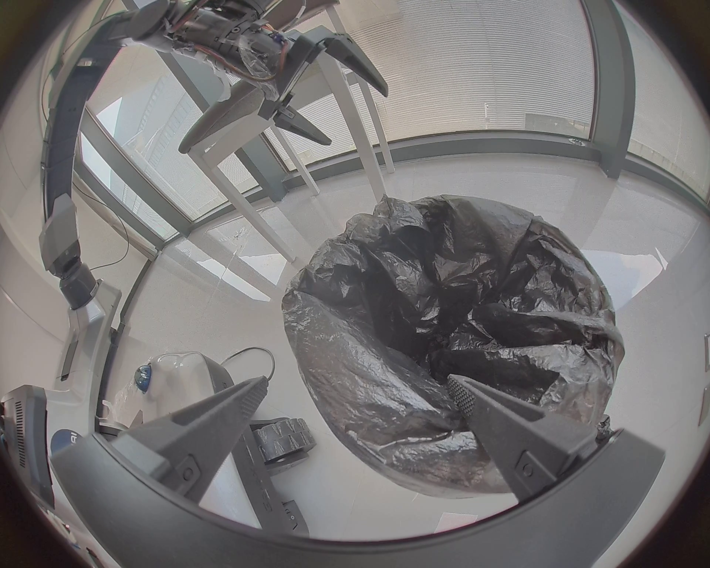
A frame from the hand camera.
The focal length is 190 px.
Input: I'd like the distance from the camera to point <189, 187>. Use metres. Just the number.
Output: 1.142
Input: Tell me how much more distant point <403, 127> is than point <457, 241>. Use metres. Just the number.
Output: 0.444
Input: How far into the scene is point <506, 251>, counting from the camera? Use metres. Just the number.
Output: 0.136
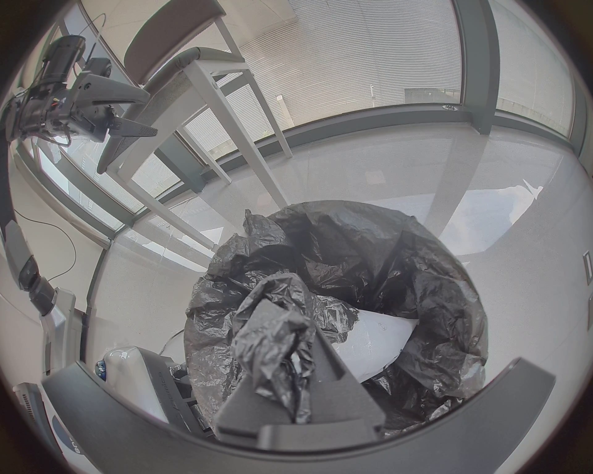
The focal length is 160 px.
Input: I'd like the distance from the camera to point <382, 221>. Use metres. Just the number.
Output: 0.108
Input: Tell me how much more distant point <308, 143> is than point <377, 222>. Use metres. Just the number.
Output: 0.538
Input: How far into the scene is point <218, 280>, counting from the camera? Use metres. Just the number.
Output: 0.138
